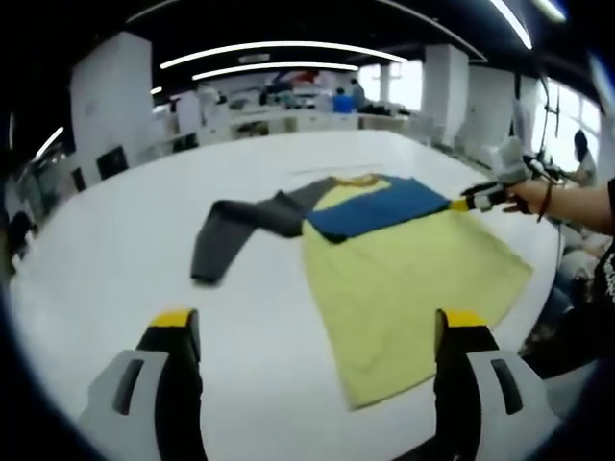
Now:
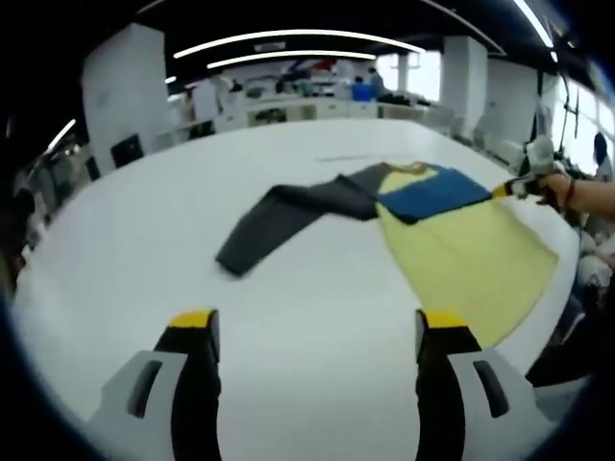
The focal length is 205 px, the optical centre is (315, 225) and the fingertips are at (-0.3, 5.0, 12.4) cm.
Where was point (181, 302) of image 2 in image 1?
[155, 308]
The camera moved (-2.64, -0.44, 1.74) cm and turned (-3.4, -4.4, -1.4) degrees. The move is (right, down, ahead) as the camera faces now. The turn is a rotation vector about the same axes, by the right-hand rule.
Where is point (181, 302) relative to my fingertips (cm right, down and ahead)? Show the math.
In image 1: (155, 308)
Lens distortion: too large to triangulate
Depth: about 19.2 cm
Right of the camera: about -15.9 cm
Down from the camera: about 9.0 cm
From the fingertips = (right, down, depth) - fingertips = (-15.9, 9.0, 19.2) - (-0.3, 5.0, 12.4) = (-15.6, 4.0, 6.8) cm
Between the fingers? no
